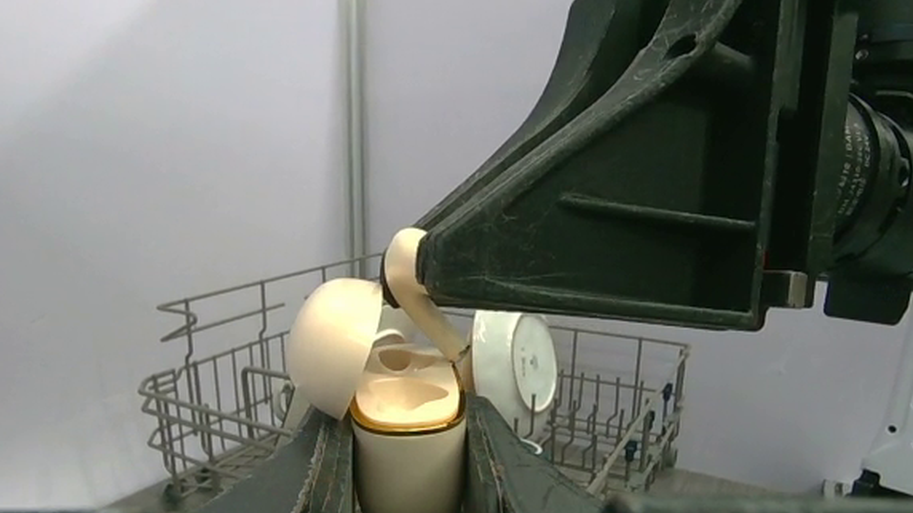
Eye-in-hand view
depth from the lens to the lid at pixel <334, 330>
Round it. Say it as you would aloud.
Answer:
Eleven centimetres
